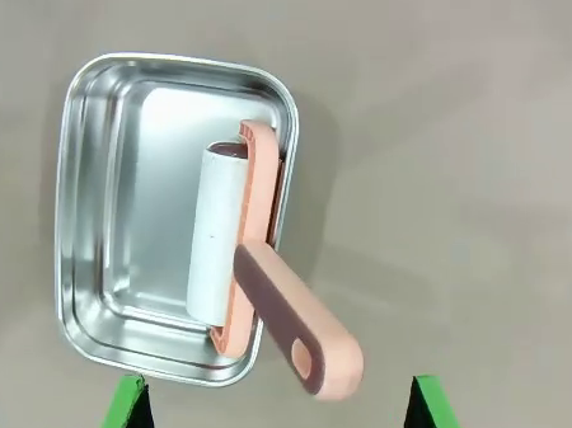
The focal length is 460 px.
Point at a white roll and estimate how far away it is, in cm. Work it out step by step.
Position in the image: (224, 174)
Opposite edges: (205, 322), (227, 144)
Apparent span = √((227 − 205)² + (322 − 144)²) = 179 px
Physical span ≈ 10.3 cm
Distance = focal length × physical span ÷ apparent span = 460 × 10.3 ÷ 179 = 26.5 cm
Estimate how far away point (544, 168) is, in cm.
27.2
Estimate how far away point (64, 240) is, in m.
0.246
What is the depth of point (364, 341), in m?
0.321
